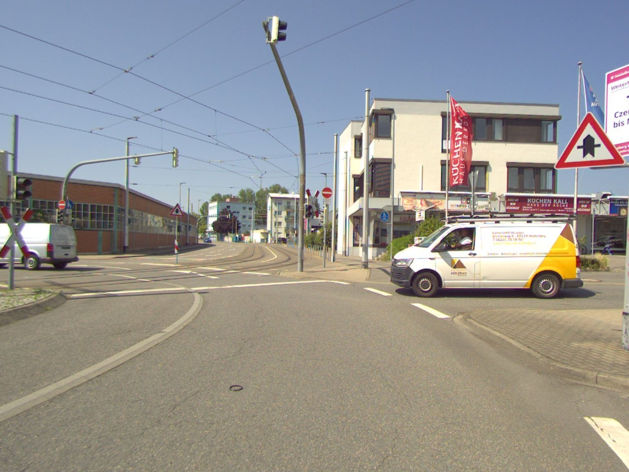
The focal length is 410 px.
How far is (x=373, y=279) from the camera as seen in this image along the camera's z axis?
13.7m

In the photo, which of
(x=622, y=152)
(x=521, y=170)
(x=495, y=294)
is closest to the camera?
(x=622, y=152)

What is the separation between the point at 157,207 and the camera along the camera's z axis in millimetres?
50696

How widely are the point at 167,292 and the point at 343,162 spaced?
29.3 meters

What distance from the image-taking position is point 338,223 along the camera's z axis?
136 feet

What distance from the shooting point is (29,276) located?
1367cm

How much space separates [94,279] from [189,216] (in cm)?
6314

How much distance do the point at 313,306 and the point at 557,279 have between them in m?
6.48

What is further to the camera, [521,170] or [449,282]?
[521,170]

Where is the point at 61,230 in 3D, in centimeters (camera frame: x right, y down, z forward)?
(-1095, -23, 1801)

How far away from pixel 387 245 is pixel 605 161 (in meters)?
20.1

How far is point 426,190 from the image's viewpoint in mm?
27754

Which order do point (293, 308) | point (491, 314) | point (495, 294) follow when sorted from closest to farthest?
point (491, 314) < point (293, 308) < point (495, 294)

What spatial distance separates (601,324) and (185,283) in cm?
1038

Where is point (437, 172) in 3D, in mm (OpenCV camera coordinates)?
(9128, -4488, 30262)

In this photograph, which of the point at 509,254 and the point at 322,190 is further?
the point at 322,190

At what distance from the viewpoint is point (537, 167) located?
31868 millimetres

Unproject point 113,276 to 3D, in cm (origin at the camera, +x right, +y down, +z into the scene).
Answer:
(-716, 139, 1477)

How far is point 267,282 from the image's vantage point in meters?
12.6

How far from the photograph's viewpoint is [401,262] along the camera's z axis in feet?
36.3

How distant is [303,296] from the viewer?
9.91m

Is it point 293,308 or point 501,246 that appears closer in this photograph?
point 293,308

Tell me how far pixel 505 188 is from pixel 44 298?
27321mm
